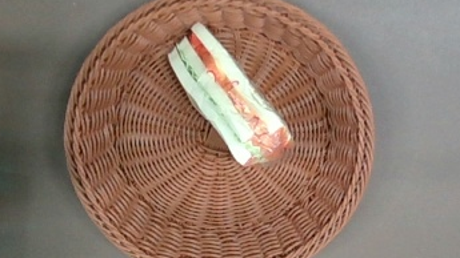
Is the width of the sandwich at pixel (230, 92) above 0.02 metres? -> yep
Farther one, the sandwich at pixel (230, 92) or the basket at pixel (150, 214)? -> the basket
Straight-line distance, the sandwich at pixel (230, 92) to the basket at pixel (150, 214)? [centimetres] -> 18.3 centimetres
